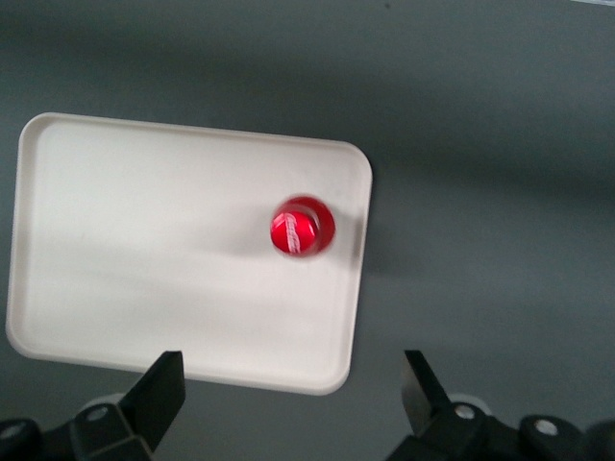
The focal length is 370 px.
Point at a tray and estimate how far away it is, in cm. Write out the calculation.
Position in the image: (145, 241)
Edge pixels: (12, 233), (361, 272)
Size in the image = sqrt((361 - 12)**2 + (272 - 233)**2) = 351 px
True size ~ 39.4 cm
Distance from the camera = focal length * true size / size in the image = 370 * 39.4 / 351 = 41.5 cm
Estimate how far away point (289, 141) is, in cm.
40.1
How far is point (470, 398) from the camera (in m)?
0.415
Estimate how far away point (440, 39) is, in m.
0.393
